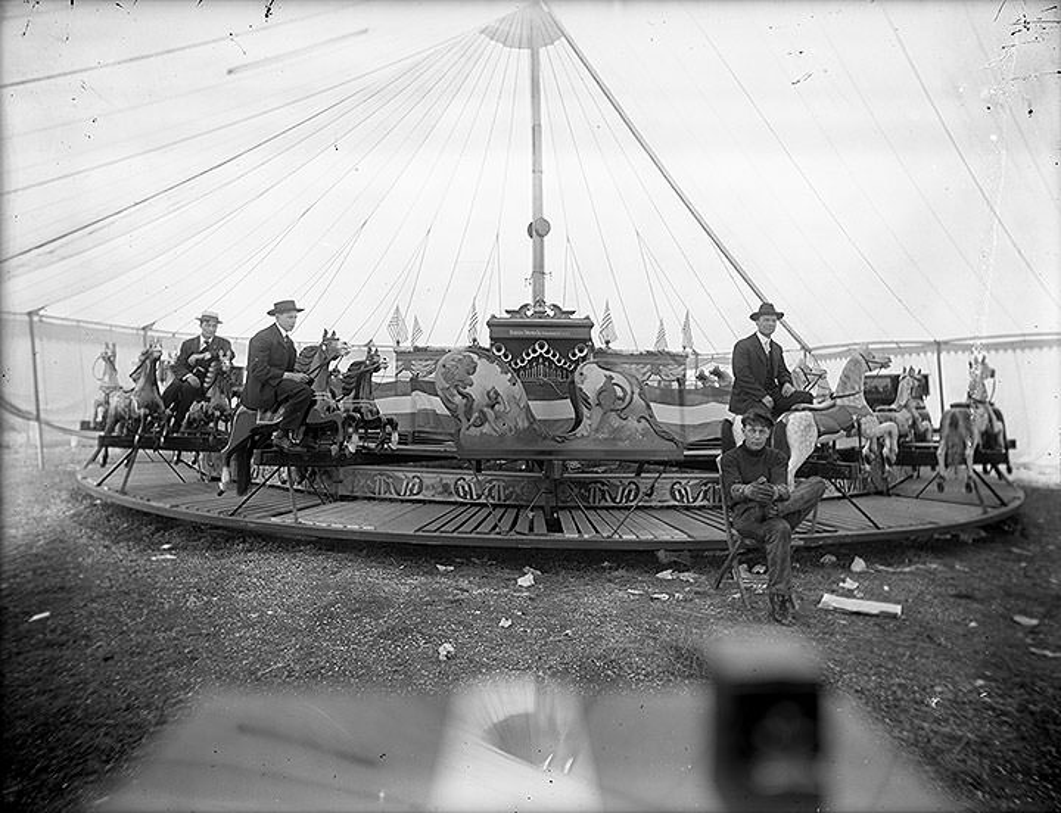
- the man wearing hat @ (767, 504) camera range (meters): 4.18
